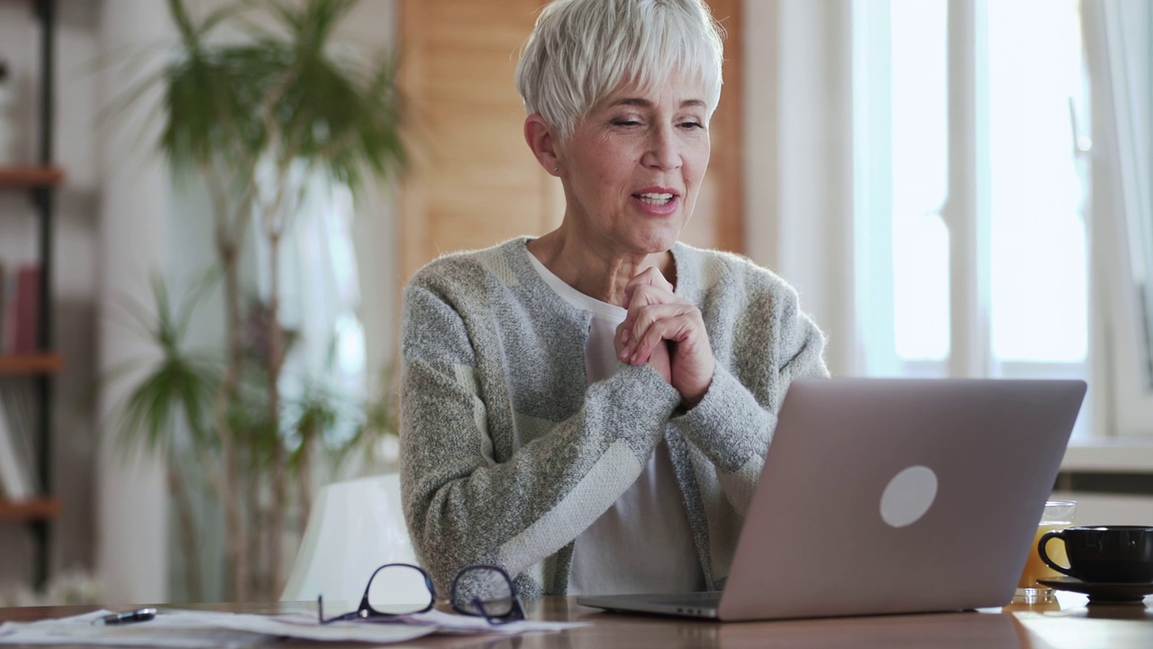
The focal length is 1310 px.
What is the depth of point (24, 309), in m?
3.857
